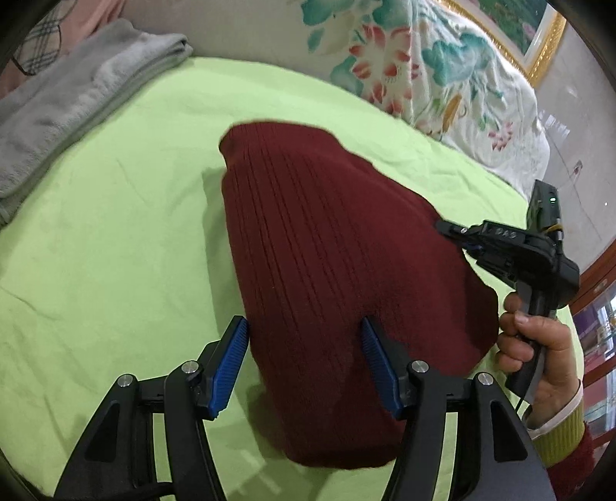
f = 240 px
* **more distant of the spot at pixel [275, 100] / the spot at pixel [303, 63]:** The spot at pixel [303, 63].
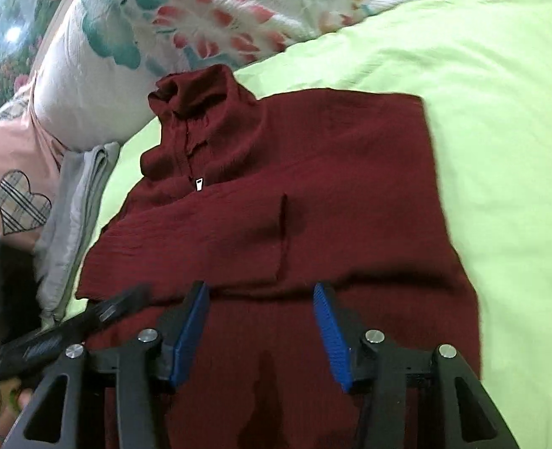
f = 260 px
* **more distant of the spot at pixel [358, 246] / the spot at pixel [344, 195]:** The spot at pixel [344, 195].
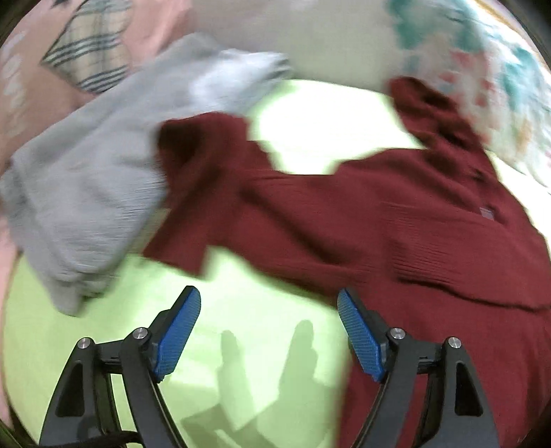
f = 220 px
* **more distant of the spot at pixel [199, 271] / the spot at pixel [438, 153]:** The spot at pixel [438, 153].
